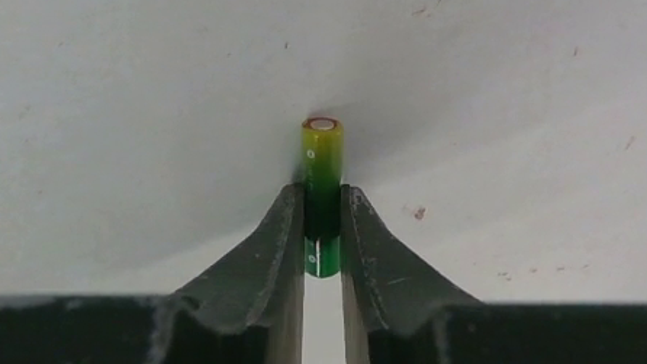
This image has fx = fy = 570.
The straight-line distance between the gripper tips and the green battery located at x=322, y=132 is 0.02m.
